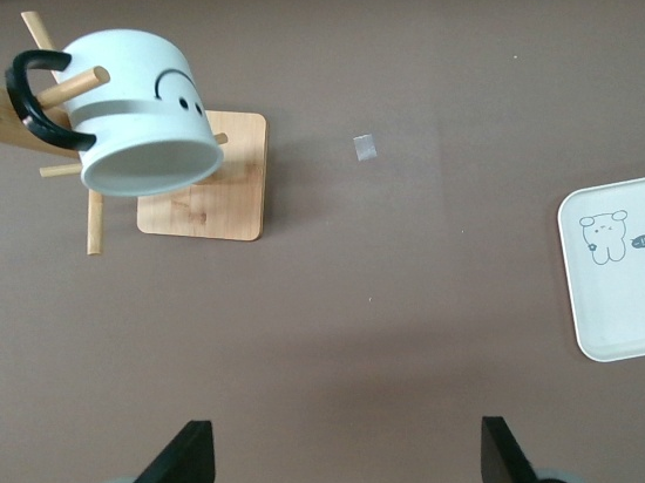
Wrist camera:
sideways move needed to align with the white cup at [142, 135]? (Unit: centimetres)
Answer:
14.4 left
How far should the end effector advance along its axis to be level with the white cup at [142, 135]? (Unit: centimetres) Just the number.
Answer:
14.2
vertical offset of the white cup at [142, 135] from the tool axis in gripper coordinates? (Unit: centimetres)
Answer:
13.0 up
